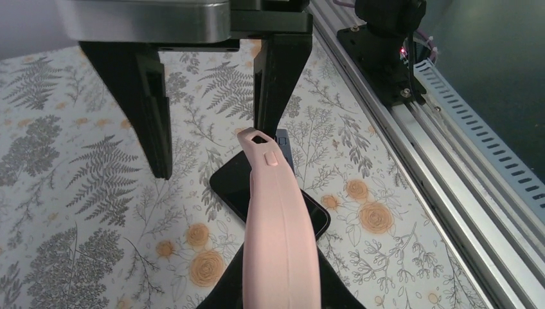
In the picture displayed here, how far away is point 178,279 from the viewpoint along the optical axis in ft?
0.993

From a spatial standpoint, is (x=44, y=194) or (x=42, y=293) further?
(x=44, y=194)

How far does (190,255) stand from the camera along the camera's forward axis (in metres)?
0.316

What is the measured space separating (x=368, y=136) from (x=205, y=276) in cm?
27.9

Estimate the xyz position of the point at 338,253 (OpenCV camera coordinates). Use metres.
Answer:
(0.072, 0.111, 0.309)

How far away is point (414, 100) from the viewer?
42.5 cm

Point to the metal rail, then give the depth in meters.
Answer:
(411, 129), 0.397 meters

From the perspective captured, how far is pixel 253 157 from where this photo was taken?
105 mm

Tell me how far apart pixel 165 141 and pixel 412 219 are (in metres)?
0.296

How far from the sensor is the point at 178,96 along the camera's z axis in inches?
18.18

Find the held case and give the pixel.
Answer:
(280, 232)

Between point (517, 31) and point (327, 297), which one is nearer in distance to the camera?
point (327, 297)

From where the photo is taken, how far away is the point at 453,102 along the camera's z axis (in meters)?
0.420

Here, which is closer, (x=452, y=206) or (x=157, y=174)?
(x=157, y=174)

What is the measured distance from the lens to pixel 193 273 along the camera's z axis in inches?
12.02

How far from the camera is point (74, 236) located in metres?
0.335

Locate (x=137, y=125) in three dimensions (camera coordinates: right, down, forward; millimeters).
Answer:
(-67, -14, 137)

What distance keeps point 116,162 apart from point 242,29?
0.349 meters
